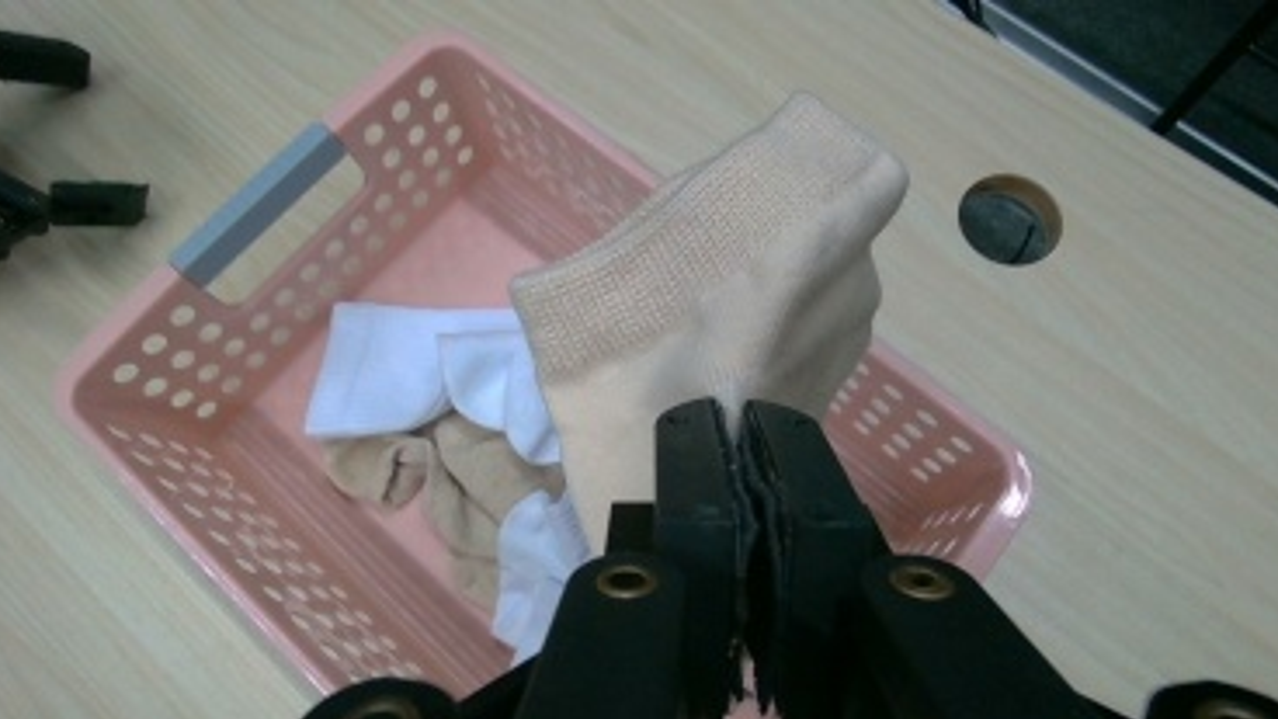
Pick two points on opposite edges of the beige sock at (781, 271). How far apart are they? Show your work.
Physical size ≈ 8.0 cm
Edge pixels: (556, 418), (906, 191)
Size in the image = √((906 − 556)² + (418 − 191)²) = 417 px
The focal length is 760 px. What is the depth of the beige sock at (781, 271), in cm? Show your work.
Distance from the camera = focal length × physical size ÷ size in the image = 760 × 8.0 ÷ 417 = 14.6 cm
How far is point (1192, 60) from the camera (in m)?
1.12
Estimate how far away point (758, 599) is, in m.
0.09
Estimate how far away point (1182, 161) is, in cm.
36.7
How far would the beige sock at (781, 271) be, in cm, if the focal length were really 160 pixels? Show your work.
Distance from the camera = focal length × physical size ÷ size in the image = 160 × 8.0 ÷ 417 = 3.1 cm
